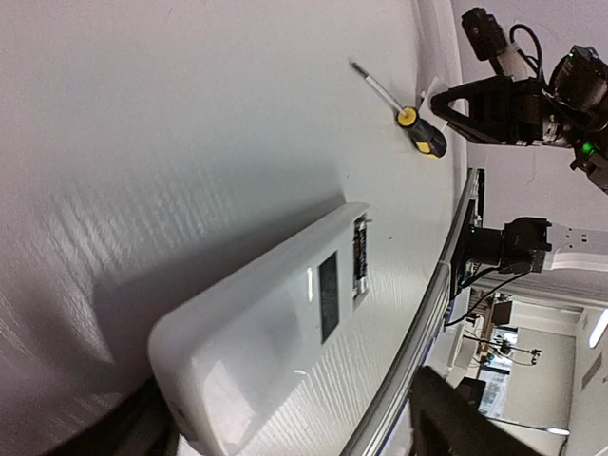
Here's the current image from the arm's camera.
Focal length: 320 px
In the gripper frame, the vertical correction needed to align with the screwdriver seen at (427, 138) is 46 mm up.
The along-axis distance from the fingertips to the screwdriver seen at (427, 138) works out to 183 mm.
In this image, the screwdriver seen at (427, 138) sits on the gripper's right.
